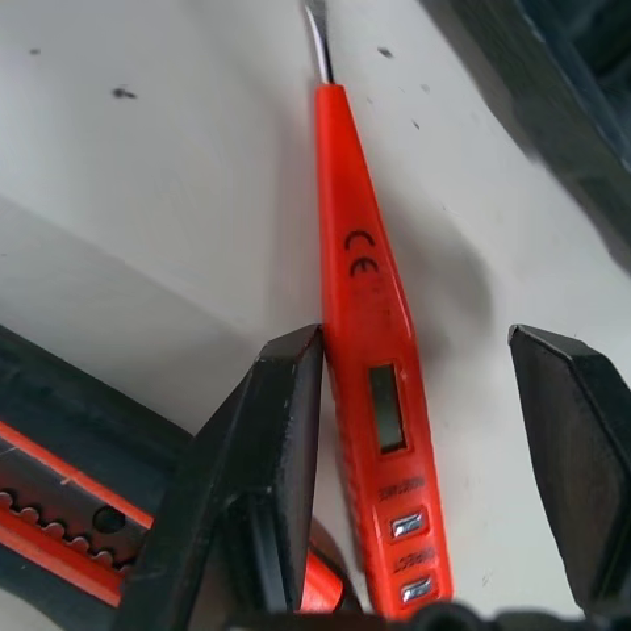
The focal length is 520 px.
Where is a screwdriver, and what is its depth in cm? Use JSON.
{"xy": [370, 334], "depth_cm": 10.0}
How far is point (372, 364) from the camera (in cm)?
10.1
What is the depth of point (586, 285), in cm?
12.1
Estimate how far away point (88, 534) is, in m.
0.090
